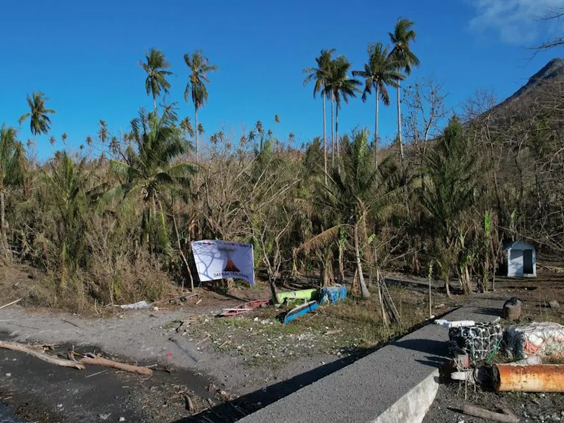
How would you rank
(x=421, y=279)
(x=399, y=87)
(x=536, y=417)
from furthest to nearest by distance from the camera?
1. (x=399, y=87)
2. (x=421, y=279)
3. (x=536, y=417)

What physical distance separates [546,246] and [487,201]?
6.78 meters

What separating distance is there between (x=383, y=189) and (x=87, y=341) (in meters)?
9.95

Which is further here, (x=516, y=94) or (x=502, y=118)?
(x=516, y=94)

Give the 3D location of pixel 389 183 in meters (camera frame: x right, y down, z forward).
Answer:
(3.76, -0.97, 16.18)

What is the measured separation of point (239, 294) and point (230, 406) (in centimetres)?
975

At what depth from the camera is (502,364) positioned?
22.6 feet

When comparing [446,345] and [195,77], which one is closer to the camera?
[446,345]

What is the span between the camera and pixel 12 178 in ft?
74.4

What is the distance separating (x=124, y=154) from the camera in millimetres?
17827

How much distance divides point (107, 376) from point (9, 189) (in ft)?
60.3

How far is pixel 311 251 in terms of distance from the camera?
19471mm

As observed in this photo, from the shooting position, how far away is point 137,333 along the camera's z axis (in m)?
12.2

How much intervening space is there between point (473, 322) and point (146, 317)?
9232mm

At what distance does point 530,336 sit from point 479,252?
31.8ft

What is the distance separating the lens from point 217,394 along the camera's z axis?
26.6ft

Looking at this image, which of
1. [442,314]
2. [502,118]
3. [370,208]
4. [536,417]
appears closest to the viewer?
[536,417]

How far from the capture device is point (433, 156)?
16592 mm

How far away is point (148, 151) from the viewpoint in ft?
55.9

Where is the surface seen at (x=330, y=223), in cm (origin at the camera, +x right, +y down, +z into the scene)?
(194, 49, 1835)

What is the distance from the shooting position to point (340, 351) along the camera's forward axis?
9.87m

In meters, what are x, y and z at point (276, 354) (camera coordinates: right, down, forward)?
(-0.13, 3.08, 9.93)

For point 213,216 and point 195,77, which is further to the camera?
point 195,77
